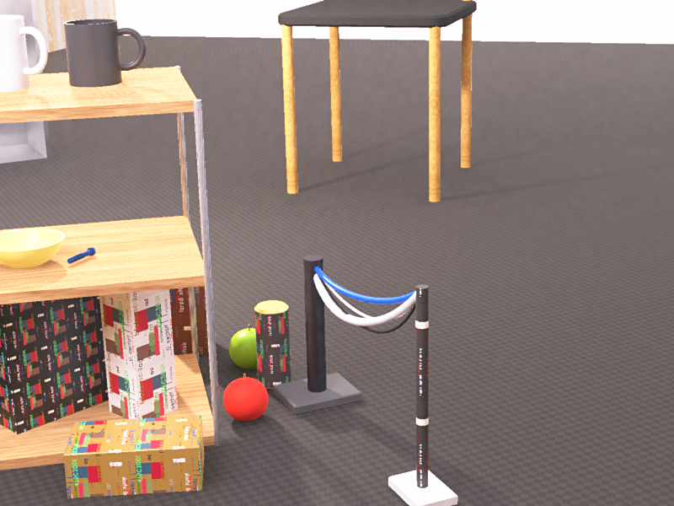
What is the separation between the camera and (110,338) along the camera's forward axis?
1.670 m

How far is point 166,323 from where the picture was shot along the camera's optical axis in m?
1.673

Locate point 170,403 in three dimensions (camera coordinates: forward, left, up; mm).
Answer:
(1708, 247, -223)

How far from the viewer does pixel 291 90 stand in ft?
9.590

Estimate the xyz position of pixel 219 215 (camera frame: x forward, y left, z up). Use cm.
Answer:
(281.4, 28.7, 9.2)

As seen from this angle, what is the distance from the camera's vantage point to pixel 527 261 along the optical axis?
2413mm

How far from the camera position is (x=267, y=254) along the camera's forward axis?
8.206 ft

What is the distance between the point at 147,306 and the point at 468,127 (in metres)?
1.735

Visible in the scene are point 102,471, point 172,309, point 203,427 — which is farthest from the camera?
point 172,309

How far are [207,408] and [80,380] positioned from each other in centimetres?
19.3

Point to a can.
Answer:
(272, 343)

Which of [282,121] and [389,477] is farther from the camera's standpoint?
[282,121]

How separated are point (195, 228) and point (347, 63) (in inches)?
106.25

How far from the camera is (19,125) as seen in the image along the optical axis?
3606mm

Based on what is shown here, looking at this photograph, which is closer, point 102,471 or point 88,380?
point 102,471

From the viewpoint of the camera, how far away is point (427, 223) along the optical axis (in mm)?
2706

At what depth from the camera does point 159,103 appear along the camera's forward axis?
1484 millimetres

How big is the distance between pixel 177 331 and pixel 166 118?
7.320 feet
